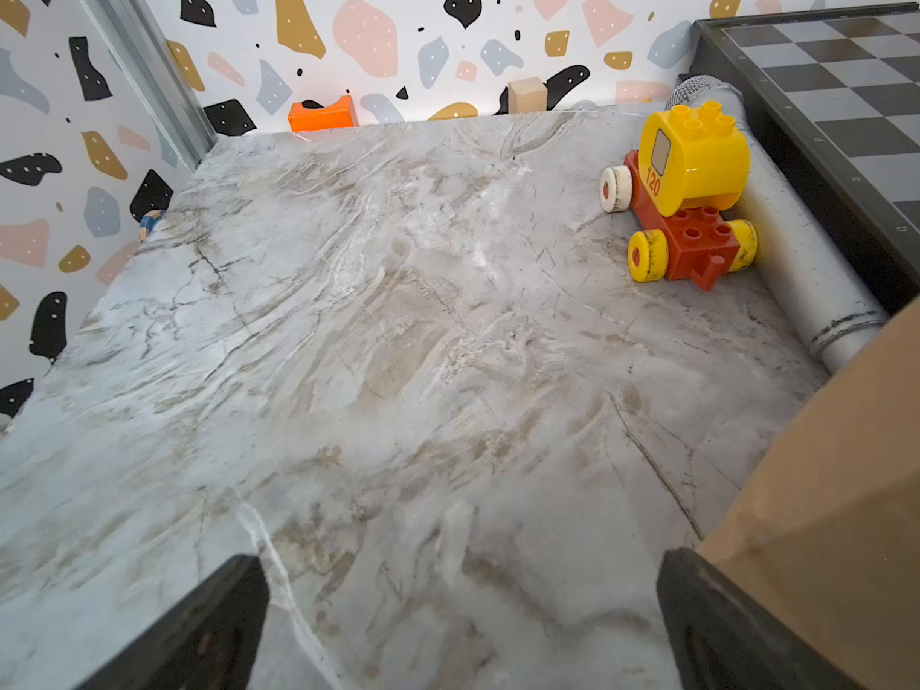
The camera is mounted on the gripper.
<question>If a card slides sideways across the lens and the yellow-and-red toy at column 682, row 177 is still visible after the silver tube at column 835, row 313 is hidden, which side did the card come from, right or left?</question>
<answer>right</answer>
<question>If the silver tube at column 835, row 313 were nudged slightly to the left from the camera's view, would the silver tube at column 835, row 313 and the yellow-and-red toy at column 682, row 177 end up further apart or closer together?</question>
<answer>closer together</answer>
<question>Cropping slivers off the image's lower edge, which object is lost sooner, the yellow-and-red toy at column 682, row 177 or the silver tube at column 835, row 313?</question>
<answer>the silver tube</answer>
